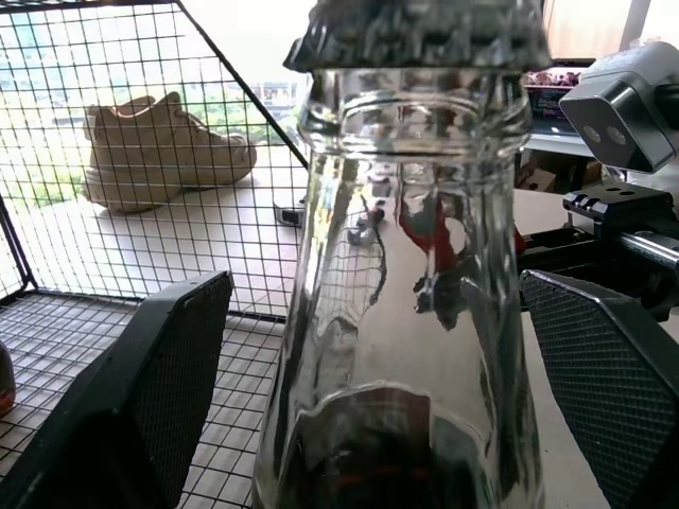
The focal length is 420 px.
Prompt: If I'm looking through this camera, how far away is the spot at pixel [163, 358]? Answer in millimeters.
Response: about 64 millimeters

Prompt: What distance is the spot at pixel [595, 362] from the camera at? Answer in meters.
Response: about 0.072 meters

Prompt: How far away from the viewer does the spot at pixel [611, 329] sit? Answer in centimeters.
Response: about 7.0 centimeters

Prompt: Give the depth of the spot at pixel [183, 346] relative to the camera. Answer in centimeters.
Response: about 7.1 centimeters

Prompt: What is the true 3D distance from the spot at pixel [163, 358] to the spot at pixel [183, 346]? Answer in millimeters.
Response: about 6 millimeters

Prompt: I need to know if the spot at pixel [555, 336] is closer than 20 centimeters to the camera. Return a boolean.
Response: true

